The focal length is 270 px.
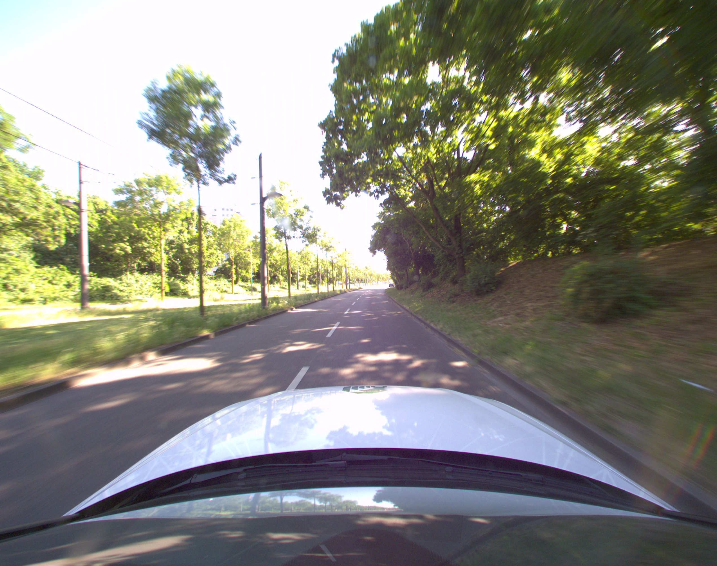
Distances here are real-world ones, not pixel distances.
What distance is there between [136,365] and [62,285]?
28125 mm

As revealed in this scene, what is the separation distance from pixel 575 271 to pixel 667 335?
1636 millimetres

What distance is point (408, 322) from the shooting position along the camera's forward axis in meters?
10.6

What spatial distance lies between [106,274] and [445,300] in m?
34.5

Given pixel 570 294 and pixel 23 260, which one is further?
pixel 23 260

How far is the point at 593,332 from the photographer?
15.7 feet

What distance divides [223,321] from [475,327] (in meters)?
7.80

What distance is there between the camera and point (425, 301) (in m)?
15.7

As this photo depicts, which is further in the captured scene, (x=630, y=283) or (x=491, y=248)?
(x=491, y=248)

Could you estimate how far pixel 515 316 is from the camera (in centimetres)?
723

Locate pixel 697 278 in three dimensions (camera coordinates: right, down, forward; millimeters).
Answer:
(5756, -83, 4560)

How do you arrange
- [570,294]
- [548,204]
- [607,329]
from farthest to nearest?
1. [548,204]
2. [570,294]
3. [607,329]

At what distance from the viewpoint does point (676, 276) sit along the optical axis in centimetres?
490

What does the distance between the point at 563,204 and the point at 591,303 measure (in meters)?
7.70

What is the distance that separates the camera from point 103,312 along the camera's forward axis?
14.2 metres

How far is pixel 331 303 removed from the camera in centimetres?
2205

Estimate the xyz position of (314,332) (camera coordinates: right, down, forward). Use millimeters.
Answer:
(-1394, 1558, 8796)

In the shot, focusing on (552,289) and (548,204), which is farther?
(548,204)

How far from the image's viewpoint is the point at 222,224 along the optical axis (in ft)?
92.7

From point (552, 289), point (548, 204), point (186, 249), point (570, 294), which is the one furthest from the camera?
point (186, 249)

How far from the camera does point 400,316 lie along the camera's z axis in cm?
1250

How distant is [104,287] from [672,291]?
36.7m

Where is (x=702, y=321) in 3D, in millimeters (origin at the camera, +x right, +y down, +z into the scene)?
(4598, 503, 3598)
